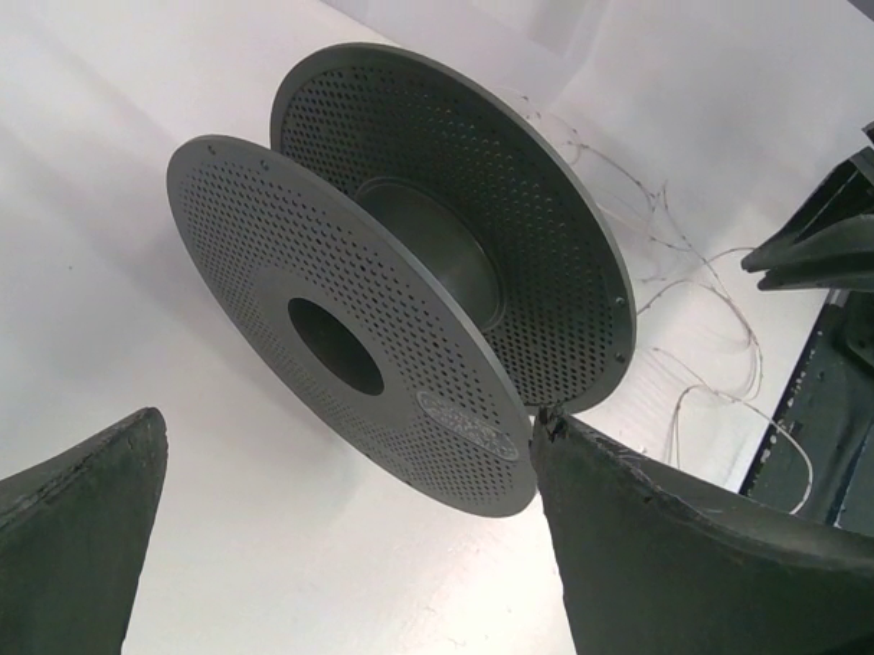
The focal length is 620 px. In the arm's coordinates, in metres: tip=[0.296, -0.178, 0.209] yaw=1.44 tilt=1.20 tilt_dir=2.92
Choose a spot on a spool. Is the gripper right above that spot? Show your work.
Spool: pixel (434, 193)
Where the gripper would land: (274, 490)
Offset right in the image ≈ 0.046 m
Offset up in the image ≈ 0.101 m
Image right, in the arm's axes = (cos(yaw), sin(yaw)) = (cos(1.44), sin(1.44)) = (0.130, 0.991)
Image up, in the arm's axes = (-sin(yaw), cos(yaw)) = (-0.991, 0.130)
Move = offset right × image right + offset up × image up = 0.046 × (0.130, 0.991) + 0.101 × (-0.991, 0.130) = (-0.094, 0.059) m
Target = tip + move = (0.296, -0.178) + (-0.094, 0.059) = (0.202, -0.119) m
Length of the move = √((-0.094)² + 0.059²) = 0.111 m
Lined up (within 0.02 m)? 0.111 ≥ 0.02, so no
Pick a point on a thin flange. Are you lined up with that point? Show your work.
Thin flange: pixel (379, 115)
Where the gripper would land: (274, 490)
Offset right in the image ≈ 0.022 m
Offset up in the image ≈ 0.125 m
Image right, in the arm's axes = (cos(yaw), sin(yaw)) = (cos(1.44), sin(1.44)) = (0.130, 0.991)
Image up, in the arm's axes = (-sin(yaw), cos(yaw)) = (-0.991, 0.130)
Move = offset right × image right + offset up × image up = 0.022 × (0.130, 0.991) + 0.125 × (-0.991, 0.130) = (-0.121, 0.038) m
Target = tip + move = (0.296, -0.178) + (-0.121, 0.038) = (0.175, -0.140) m
Length of the move = √((-0.121)² + 0.038²) = 0.127 m
Lined up (within 0.02 m)? 0.127 ≥ 0.02, so no
